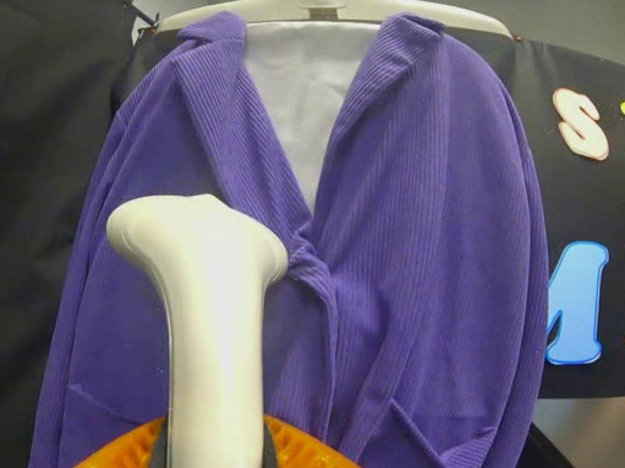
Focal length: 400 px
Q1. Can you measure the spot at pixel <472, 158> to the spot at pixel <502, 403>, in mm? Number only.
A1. 187

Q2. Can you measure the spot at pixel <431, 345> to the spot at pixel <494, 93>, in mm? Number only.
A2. 221

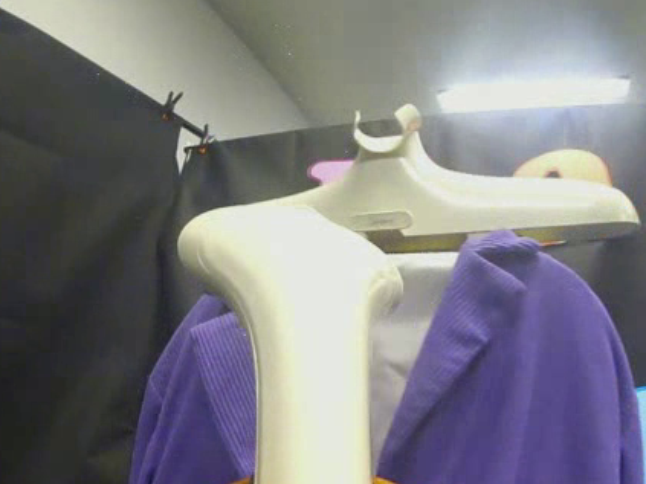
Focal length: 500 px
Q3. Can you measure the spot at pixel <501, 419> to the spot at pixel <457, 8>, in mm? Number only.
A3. 2627

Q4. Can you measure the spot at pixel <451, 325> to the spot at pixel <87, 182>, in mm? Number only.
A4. 908

